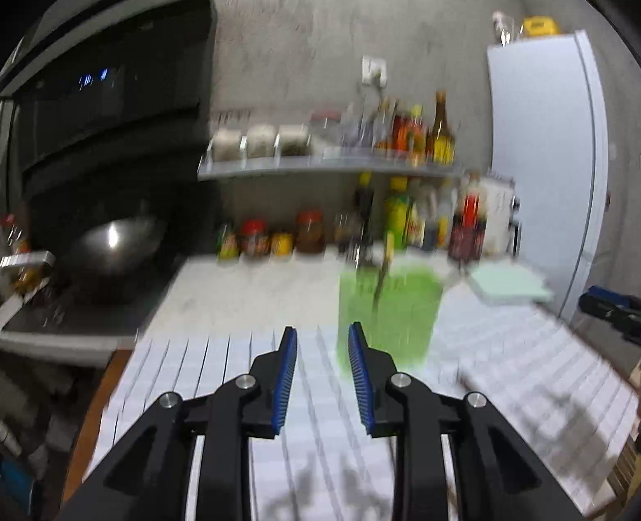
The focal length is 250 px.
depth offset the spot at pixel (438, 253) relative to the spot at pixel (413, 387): 0.742 m.
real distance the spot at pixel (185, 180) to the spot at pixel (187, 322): 0.424 m.
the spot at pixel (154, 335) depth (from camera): 0.404 m.
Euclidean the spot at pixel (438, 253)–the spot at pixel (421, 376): 0.584 m.
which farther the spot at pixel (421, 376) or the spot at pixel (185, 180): The spot at pixel (185, 180).
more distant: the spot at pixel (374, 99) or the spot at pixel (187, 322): The spot at pixel (374, 99).
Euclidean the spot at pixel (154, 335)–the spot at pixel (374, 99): 0.881 m.
